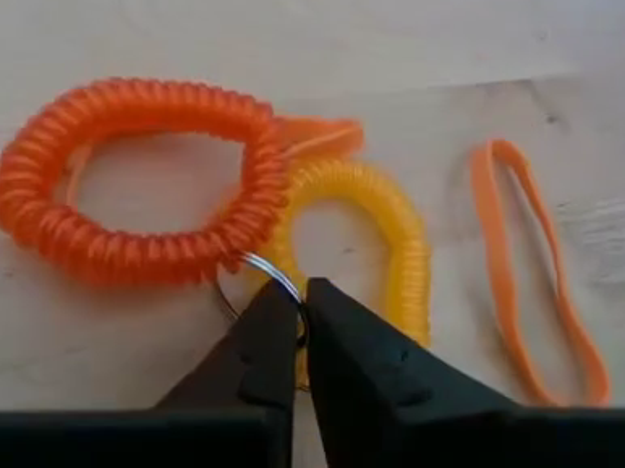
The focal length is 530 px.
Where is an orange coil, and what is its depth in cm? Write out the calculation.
Location: (119, 107)
Endpoints: (139, 80), (139, 284)
Apparent size = 284 - 80 = 204 px
True size ≈ 4.1 cm
Distance from the camera = focal length * true size / apparent size = 530 * 4.1 / 204 = 10.7 cm
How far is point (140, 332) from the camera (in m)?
0.101
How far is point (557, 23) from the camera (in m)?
0.190
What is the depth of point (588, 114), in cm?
17.8
